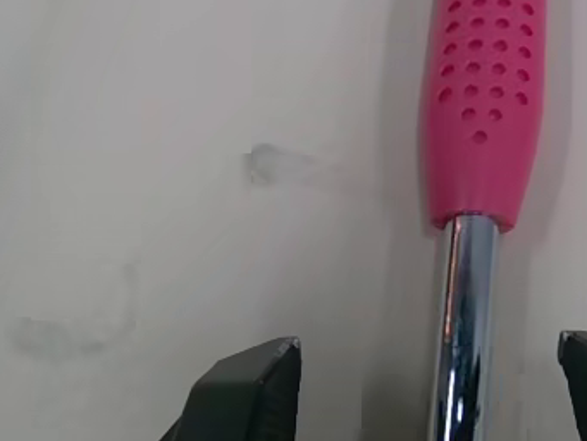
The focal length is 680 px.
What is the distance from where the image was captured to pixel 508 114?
0.120 m

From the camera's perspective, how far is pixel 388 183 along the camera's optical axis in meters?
0.141

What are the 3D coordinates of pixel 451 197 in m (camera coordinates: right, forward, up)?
(0.028, 0.117, 0.004)

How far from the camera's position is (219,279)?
13.6 centimetres

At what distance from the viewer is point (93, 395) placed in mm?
130

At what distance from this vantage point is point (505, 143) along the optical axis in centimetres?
11.8

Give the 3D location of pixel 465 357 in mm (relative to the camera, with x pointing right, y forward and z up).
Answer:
(27, 103, -22)

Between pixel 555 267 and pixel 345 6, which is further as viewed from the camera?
pixel 345 6

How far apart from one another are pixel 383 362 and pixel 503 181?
40 millimetres

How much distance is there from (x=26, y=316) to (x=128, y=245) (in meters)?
0.024

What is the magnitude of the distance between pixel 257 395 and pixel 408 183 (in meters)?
0.076

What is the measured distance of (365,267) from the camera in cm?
13.3

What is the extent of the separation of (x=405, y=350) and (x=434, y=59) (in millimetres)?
56

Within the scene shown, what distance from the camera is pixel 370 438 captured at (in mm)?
117

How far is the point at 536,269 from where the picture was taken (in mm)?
129

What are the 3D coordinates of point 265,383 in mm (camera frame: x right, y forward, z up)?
(-3, 80, -20)

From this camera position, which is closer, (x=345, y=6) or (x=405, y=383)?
(x=405, y=383)

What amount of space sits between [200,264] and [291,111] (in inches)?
1.56

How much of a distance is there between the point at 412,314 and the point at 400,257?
12 mm

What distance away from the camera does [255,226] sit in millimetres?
140

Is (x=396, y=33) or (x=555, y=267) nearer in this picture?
(x=555, y=267)
